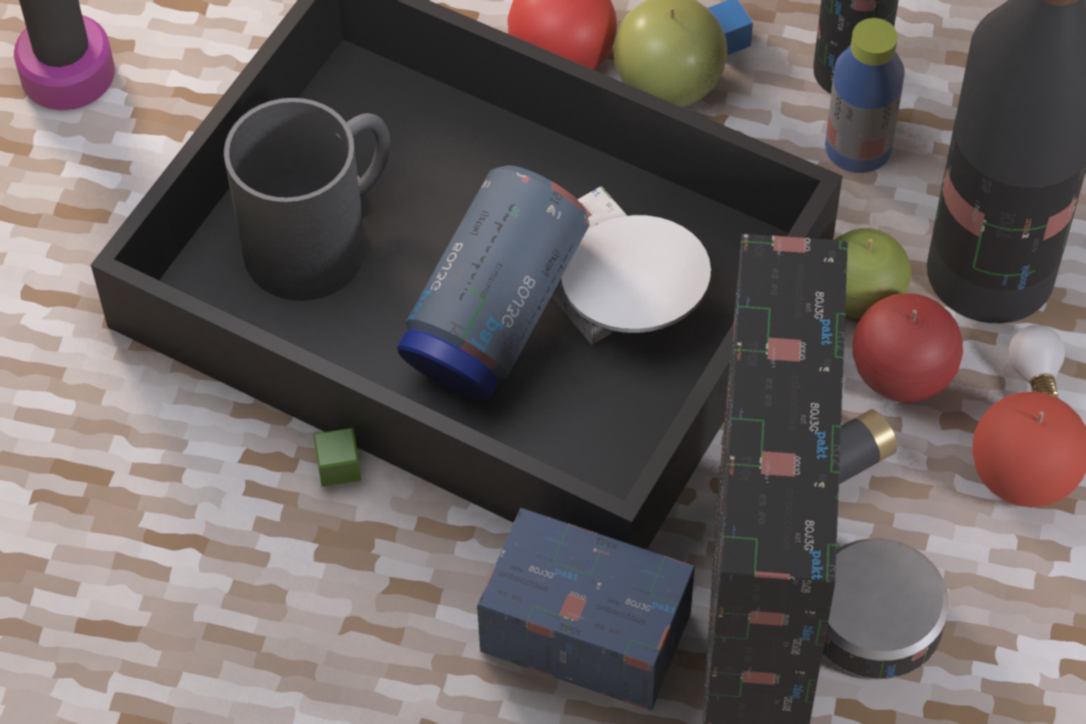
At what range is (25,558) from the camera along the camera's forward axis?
5.512 ft

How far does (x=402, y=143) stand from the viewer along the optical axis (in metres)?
1.853

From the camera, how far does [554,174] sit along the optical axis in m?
1.837

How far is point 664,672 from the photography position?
5.311 ft

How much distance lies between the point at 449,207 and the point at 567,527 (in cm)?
30.6

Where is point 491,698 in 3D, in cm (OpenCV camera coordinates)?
(-3.2, 20.8, 162.4)

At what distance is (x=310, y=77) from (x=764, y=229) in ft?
1.137

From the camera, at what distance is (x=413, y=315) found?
1.699m

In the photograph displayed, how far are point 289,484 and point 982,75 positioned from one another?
51.5 cm

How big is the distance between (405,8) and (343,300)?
0.215 meters

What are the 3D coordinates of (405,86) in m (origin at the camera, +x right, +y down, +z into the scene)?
(-0.098, -0.198, 1.880)

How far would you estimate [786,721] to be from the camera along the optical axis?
1472 millimetres

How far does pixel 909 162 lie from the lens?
1843 millimetres

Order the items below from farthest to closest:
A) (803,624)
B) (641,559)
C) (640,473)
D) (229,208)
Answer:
(229,208) → (640,473) → (641,559) → (803,624)

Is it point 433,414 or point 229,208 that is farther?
point 229,208

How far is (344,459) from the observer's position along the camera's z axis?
1687 millimetres

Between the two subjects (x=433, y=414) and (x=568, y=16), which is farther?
(x=568, y=16)
